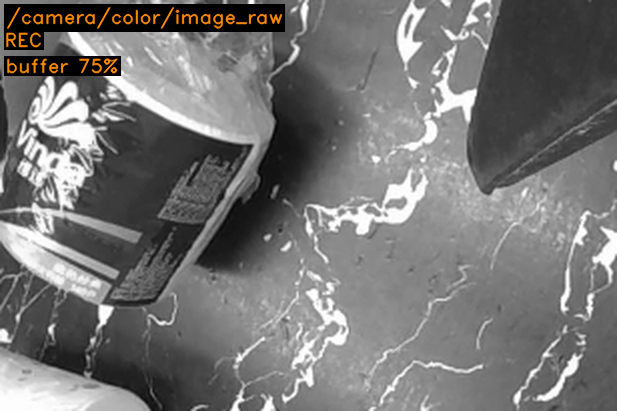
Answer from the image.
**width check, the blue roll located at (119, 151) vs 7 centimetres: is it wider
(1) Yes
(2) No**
1

